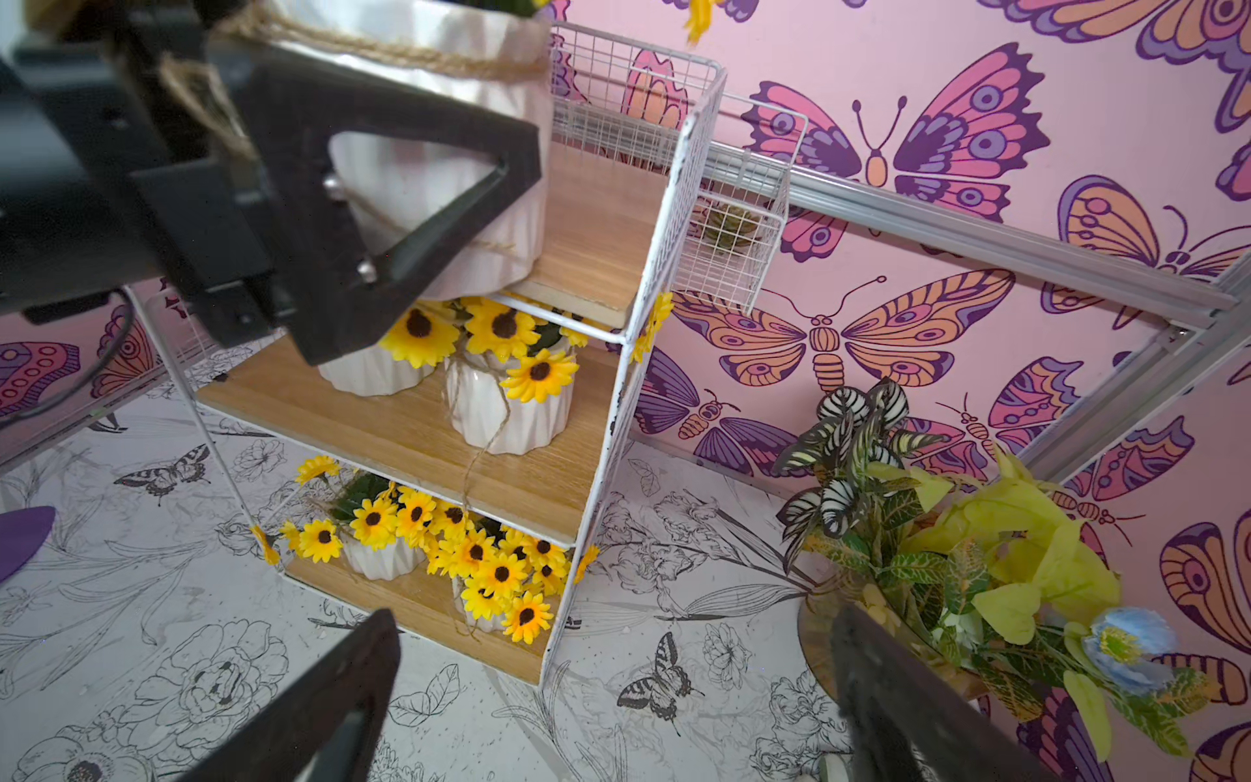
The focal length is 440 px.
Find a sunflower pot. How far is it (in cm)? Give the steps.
Location: (536, 421)
Edges: (448, 393), (567, 420)
Size in pixels = sqrt((567 - 448)^2 + (420 - 393)^2) = 122 px
Physical size: about 8.4 cm
Distance = focal length * physical size / size in pixels = 440 * 8.4 / 122 = 30.3 cm
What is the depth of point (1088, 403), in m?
0.497
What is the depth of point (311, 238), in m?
0.105
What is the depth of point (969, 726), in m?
0.063
